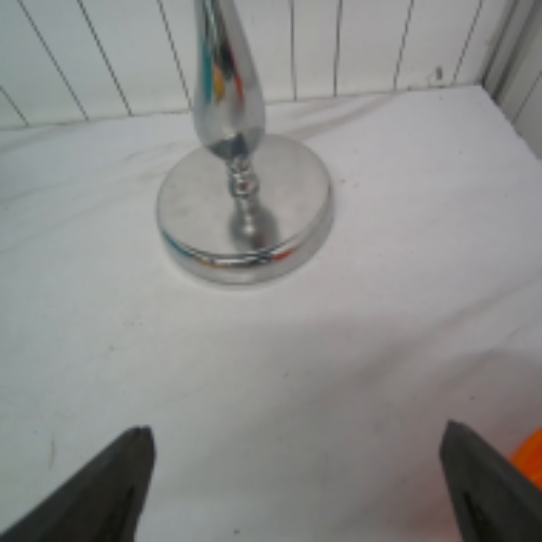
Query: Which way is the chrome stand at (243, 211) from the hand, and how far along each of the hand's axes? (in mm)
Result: That's 41 mm to the left, 22 mm up and 163 mm forward.
